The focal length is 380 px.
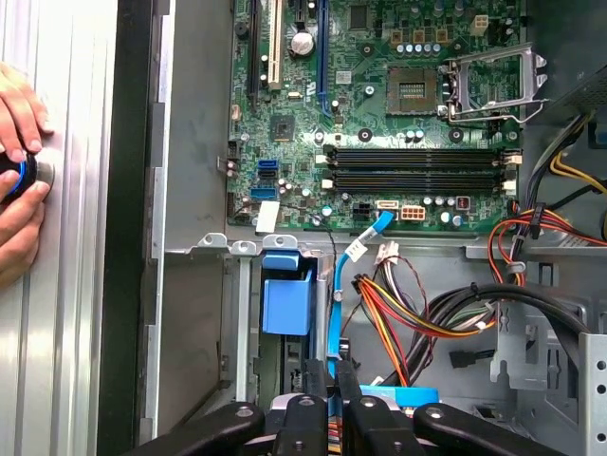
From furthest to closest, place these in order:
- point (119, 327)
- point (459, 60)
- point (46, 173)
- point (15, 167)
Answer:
point (46, 173)
point (15, 167)
point (459, 60)
point (119, 327)

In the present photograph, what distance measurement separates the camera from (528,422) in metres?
0.278

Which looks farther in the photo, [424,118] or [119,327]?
[424,118]

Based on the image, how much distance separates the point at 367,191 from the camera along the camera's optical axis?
1.023 feet

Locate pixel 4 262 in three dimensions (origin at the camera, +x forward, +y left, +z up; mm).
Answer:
(345, 278, -28)

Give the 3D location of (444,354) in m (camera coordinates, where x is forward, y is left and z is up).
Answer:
(0.316, -0.119, -0.103)

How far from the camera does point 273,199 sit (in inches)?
12.74

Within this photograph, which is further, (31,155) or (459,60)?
(31,155)

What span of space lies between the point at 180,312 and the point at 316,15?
0.884 ft

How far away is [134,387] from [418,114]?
0.913ft

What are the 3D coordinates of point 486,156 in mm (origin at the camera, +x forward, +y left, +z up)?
(297, -146, 61)

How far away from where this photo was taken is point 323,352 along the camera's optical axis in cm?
18.9

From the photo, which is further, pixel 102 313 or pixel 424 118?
pixel 424 118

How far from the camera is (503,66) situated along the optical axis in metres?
0.303

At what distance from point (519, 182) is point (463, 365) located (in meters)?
0.157

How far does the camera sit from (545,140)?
306mm

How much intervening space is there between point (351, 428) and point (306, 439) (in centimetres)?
2.5

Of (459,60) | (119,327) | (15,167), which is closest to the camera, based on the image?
(119,327)

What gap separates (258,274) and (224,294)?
159 millimetres

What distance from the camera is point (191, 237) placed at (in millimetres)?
272

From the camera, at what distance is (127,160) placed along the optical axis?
0.177 metres

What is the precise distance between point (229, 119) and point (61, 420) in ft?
1.094

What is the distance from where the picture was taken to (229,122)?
33.4cm
